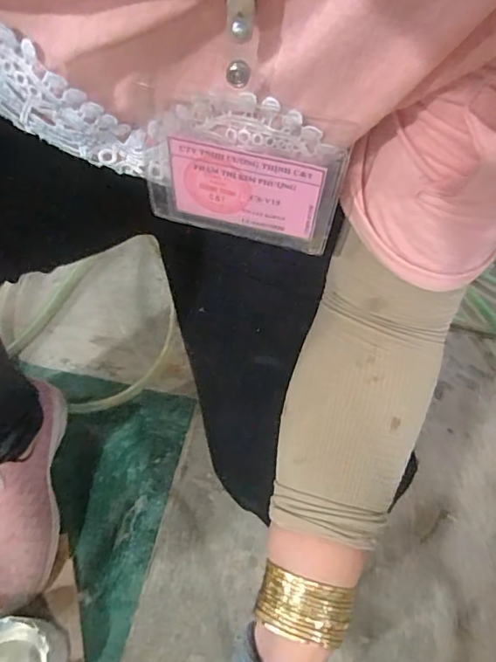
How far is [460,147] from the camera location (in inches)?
7.96

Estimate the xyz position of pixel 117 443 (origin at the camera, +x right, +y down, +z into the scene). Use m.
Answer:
(-0.156, 0.134, 0.591)

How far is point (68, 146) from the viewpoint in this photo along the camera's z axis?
0.832 feet

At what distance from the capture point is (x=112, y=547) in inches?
21.03

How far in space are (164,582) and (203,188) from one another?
0.436 meters

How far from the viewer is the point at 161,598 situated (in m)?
0.515

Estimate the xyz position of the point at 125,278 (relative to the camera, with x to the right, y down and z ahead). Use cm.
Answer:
(-17.8, -7.7, 71.7)

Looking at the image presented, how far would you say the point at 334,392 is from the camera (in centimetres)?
28.9

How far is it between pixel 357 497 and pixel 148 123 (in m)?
0.226

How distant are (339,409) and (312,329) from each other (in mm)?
63

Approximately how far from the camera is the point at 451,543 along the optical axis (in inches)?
21.40

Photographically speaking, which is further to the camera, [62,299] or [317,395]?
[62,299]

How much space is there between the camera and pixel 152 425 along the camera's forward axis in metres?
0.606

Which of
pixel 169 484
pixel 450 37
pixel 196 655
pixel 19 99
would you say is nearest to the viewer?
pixel 450 37

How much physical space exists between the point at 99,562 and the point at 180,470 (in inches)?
5.00

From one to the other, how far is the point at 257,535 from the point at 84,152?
0.442 meters

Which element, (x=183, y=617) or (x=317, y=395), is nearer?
(x=317, y=395)

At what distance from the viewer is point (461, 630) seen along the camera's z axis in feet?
1.648

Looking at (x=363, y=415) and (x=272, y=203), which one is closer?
(x=272, y=203)

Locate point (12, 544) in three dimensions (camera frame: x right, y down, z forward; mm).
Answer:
(-233, 212, 489)

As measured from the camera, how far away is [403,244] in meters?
0.242

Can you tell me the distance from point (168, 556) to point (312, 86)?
0.492 m

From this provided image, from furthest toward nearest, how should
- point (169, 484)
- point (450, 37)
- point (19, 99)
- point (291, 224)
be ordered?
point (169, 484)
point (291, 224)
point (19, 99)
point (450, 37)
